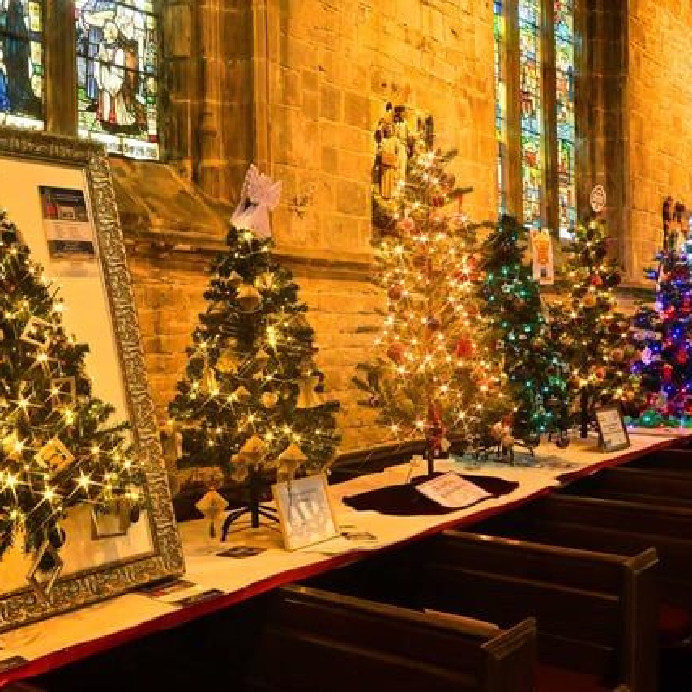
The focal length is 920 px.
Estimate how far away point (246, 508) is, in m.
3.62
